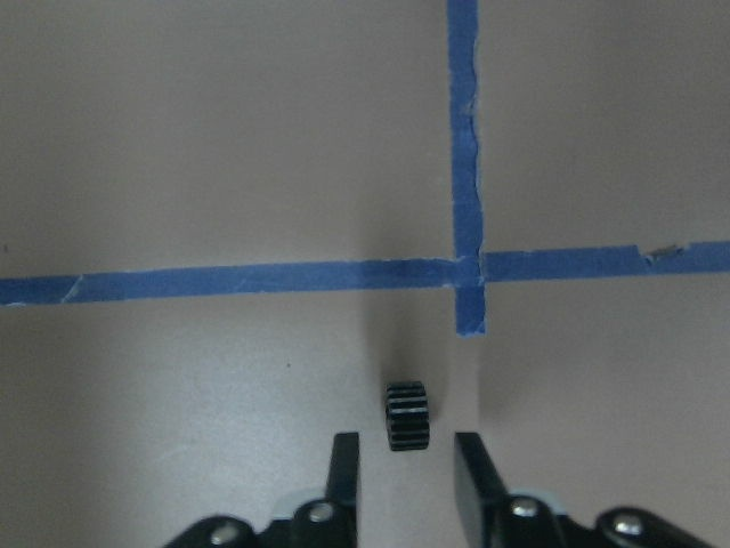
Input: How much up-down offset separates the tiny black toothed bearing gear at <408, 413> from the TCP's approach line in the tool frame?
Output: Up: 1.2 centimeters.
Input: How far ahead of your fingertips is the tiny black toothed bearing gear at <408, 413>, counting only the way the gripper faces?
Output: About 1.0 centimeters.
